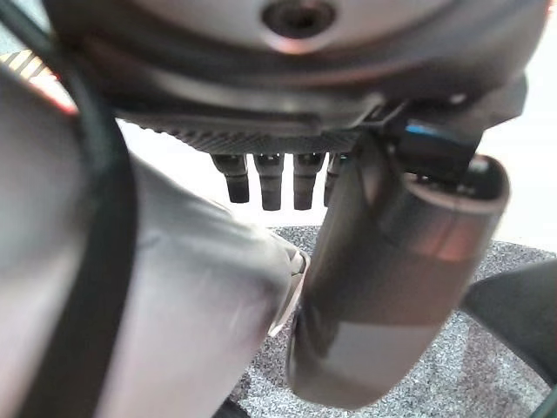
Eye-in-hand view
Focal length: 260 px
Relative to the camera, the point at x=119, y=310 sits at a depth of 7.1 cm.
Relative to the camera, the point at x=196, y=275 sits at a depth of 9.5 cm.
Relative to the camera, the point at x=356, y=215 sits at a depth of 8.1 cm.
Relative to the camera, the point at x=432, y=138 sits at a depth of 6.5 cm.
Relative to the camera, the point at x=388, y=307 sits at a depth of 8.7 cm.
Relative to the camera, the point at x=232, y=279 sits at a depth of 11.4 cm.
